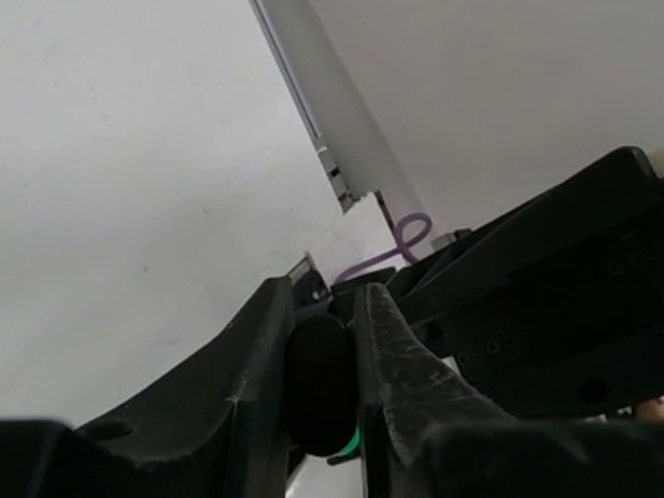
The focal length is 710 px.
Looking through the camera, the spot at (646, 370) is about 20.6 centimetres away.
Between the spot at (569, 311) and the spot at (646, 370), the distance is 3.0 centimetres.
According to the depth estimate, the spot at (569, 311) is 22.6 centimetres from the camera.
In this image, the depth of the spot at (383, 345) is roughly 10.5 centimetres.
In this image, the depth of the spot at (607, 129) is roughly 75.0 centimetres.
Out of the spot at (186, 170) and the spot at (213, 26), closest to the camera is the spot at (186, 170).
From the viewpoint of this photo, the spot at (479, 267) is 21.8 centimetres away.
